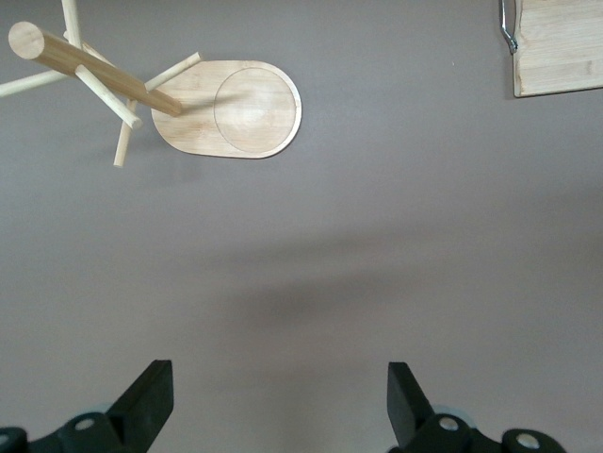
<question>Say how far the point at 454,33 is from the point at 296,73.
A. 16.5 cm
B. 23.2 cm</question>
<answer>B</answer>
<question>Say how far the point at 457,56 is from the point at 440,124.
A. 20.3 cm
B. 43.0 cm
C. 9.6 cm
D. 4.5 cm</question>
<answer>C</answer>
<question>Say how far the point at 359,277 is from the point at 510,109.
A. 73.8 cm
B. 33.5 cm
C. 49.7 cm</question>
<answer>B</answer>
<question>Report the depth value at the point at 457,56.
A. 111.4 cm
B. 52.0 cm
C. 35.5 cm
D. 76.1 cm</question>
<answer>B</answer>
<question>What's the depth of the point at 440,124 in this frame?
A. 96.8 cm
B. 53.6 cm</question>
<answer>B</answer>
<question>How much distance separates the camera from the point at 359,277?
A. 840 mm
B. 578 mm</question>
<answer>B</answer>
